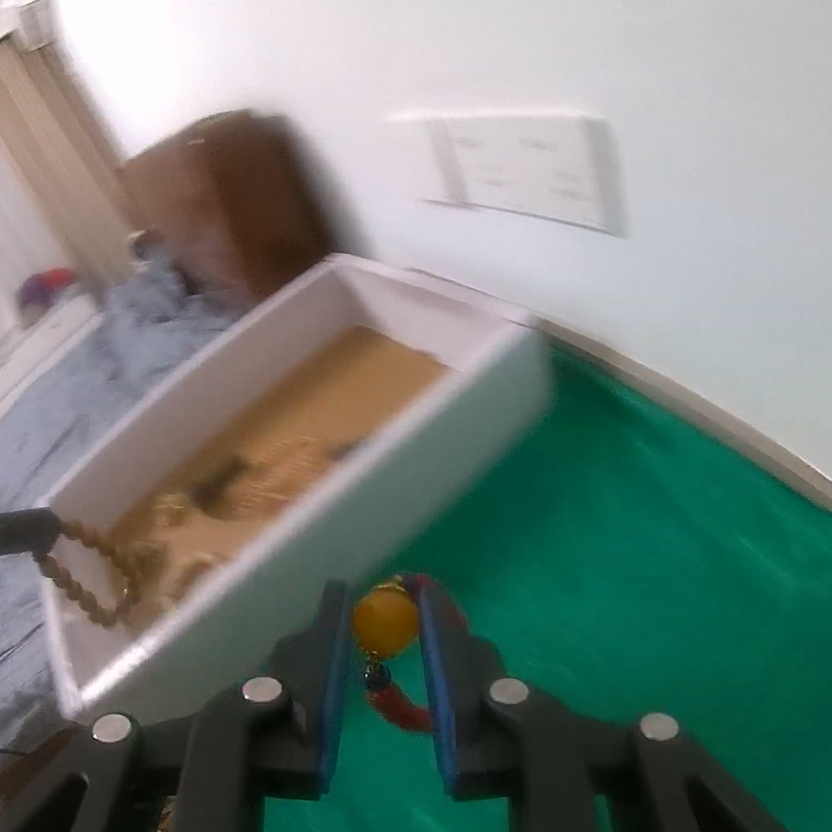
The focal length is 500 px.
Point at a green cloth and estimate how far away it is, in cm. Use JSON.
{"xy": [634, 569], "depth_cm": 31.7}
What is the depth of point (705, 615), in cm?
27.5
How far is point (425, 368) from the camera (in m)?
0.532
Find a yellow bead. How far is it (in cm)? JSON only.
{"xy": [384, 619], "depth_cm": 11.5}
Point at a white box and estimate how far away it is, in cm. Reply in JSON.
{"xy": [384, 492], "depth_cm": 36.3}
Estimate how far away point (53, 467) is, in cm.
131.1
